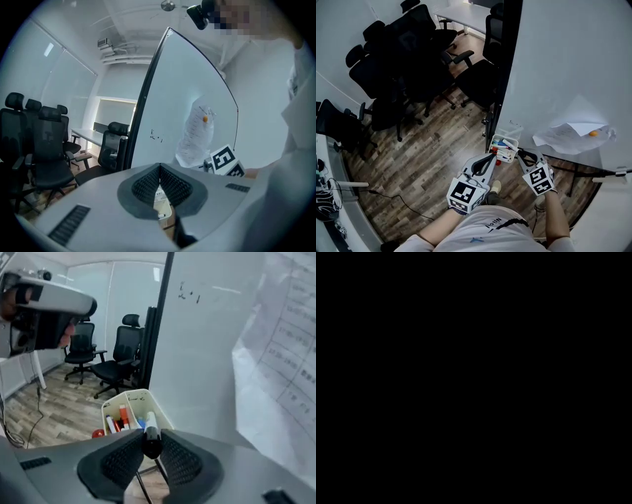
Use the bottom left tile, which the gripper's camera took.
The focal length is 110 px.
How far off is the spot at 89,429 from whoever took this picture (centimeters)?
Around 108.4 centimeters.
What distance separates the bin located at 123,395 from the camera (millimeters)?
Around 217 millimeters.
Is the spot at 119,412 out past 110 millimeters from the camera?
Yes.
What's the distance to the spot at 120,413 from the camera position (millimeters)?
Around 224 millimeters.
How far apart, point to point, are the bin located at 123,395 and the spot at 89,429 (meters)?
Around 1.289 meters.
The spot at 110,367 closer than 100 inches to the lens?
Yes.
